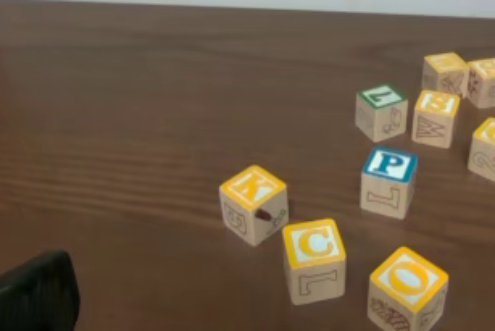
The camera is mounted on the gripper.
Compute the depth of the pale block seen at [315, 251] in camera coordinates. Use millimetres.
274 millimetres
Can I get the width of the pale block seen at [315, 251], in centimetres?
3.2 centimetres
